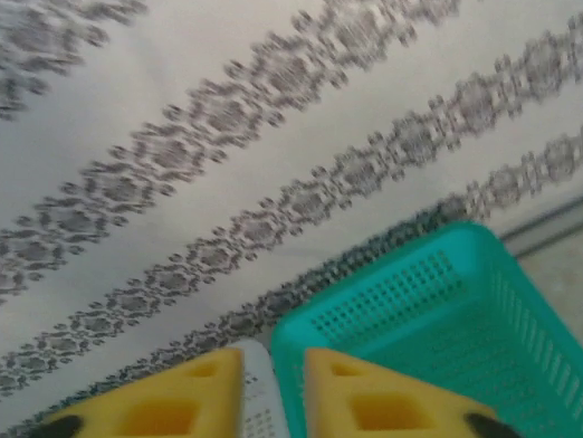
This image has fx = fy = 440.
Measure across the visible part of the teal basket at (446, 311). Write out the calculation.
Real span ~ 28.5 cm
Opposite edges: (271, 345), (577, 345)
Span in the image = 577 - 271 = 306 px
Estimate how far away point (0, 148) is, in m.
0.339
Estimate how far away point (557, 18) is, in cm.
34.0
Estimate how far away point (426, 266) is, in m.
0.469
